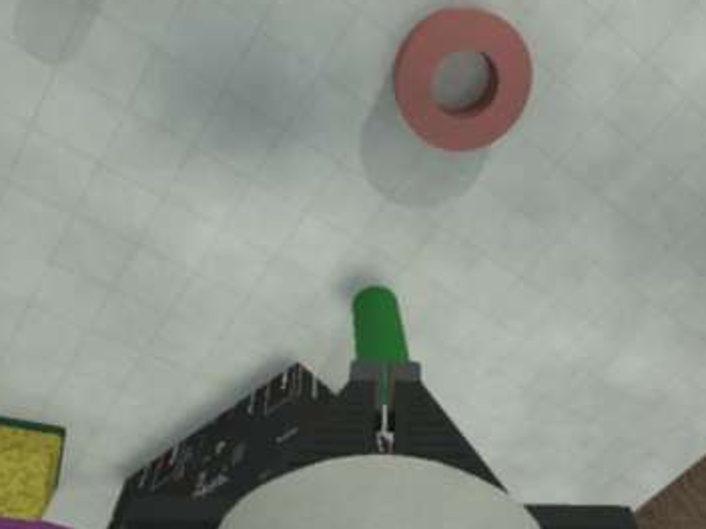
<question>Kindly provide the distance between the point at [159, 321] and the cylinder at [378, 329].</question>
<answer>The straight-line distance between the point at [159, 321] and the cylinder at [378, 329] is 13.3 cm.</answer>
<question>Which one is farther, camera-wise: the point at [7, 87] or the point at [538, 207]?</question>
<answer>For the point at [7, 87] versus the point at [538, 207], the deeper object is the point at [538, 207].</answer>
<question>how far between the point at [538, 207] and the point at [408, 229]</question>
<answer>The actual distance between the point at [538, 207] and the point at [408, 229] is close to 7.6 cm.</answer>
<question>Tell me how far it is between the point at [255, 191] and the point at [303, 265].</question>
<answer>The point at [303, 265] lies at a distance from the point at [255, 191] of about 5.1 cm.</answer>
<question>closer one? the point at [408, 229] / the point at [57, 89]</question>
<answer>Of the point at [408, 229] and the point at [57, 89], the camera is closer to the point at [57, 89].</answer>
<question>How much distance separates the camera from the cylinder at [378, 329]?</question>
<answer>The cylinder at [378, 329] sits 27.8 cm from the camera.</answer>
